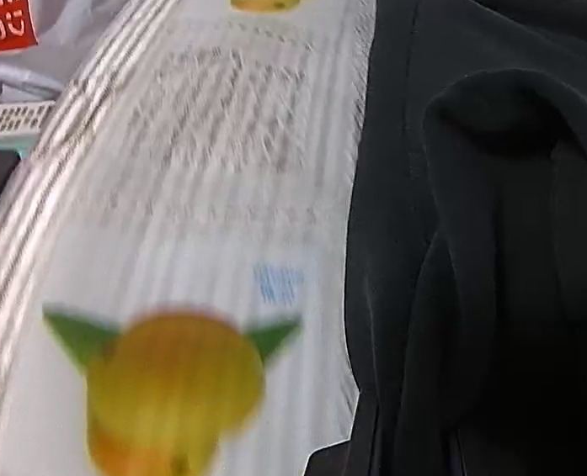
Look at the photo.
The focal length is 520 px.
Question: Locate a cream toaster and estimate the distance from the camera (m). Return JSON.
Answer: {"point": null, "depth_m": null}

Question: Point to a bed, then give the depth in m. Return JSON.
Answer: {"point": [218, 161], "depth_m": 0.207}

